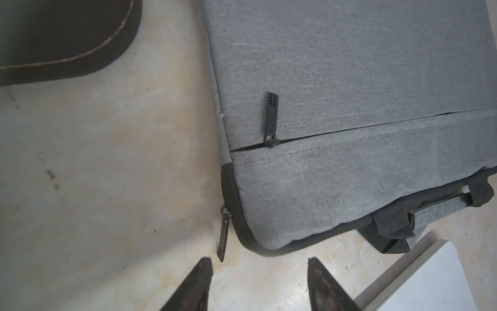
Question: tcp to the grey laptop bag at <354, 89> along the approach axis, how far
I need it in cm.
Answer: 8.9

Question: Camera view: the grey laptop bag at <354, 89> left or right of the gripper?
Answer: right

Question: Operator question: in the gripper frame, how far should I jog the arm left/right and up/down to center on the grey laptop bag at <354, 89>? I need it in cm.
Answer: right 8.5, then up 7.2

